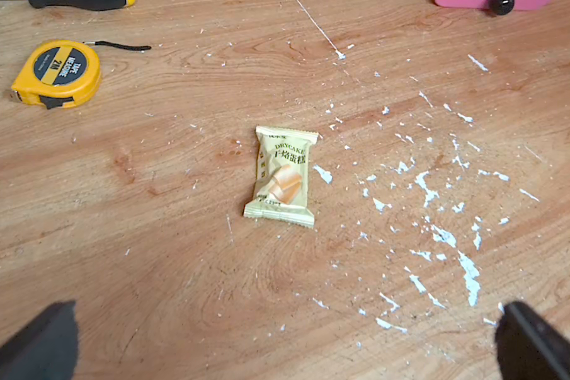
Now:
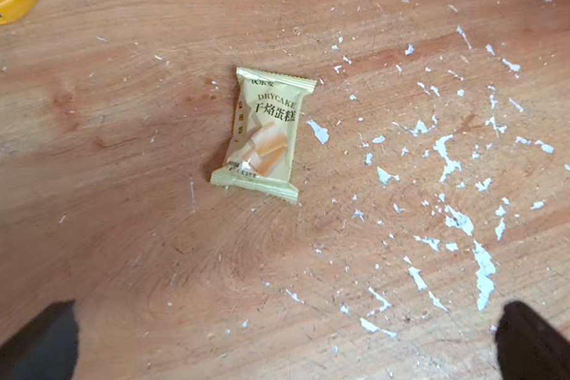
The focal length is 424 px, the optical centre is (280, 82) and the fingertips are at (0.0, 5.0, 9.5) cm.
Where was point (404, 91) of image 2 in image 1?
[386, 141]
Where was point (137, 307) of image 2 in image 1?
[193, 319]
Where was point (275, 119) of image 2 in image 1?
[290, 162]
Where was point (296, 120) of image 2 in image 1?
[306, 163]
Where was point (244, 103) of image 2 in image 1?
[265, 153]
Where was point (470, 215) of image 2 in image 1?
[451, 231]
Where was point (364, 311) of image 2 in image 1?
[379, 312]
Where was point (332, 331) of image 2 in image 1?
[355, 330]
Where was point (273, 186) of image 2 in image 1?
[294, 213]
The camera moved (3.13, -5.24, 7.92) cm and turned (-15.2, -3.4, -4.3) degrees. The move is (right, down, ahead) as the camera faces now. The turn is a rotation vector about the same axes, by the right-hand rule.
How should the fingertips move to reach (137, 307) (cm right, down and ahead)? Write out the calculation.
Match in image 1: (193, 319)
Lens distortion: small
With the camera's turn undone = (193, 319) rotated by (15.2, 3.4, 4.3) degrees = (215, 181)
Parallax in y = 181 − 307 = -126 px
Pixels from centre = 181 − 82 = 99 px
Depth = (focal length × move down − pixels from centre × move ahead) / parallax = (424 × (-5.24) − 99 × 7.92) / (-126) = (-2221.76 − 784.08) / (-126) = -3005.84 / (-126) = 23.9 cm
Right of the camera ≈ -8.0 cm
Down from the camera ≈ 11.9 cm
Offset = (right, down, depth) − fingertips = (-8.0, 11.9, 23.9) − (0.0, 5.0, 9.5) = (-8.0, 6.9, 14.4) cm
Between the fingers? no
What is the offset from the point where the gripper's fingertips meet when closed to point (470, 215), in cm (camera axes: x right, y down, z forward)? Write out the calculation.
Match in image 1: (451, 231)
Lens distortion: small
With the camera's turn undone = (451, 231) rotated by (15.2, 3.4, 4.3) degrees = (463, 128)
Parallax in y = 128 − 215 = -87 px
Pixels from centre = 128 − 82 = 46 px
Depth = (focal length × move down − pixels from centre × move ahead) / parallax = (424 × (-5.24) − 46 × 7.92) / (-87) = (-2221.76 − 364.32) / (-87) = -2586.08 / (-87) = 29.7 cm
Right of the camera ≈ 13.3 cm
Down from the camera ≈ 8.7 cm
Offset = (right, down, depth) − fingertips = (13.3, 8.7, 29.7) − (0.0, 5.0, 9.5) = (13.3, 3.7, 20.2) cm
Between the fingers? no
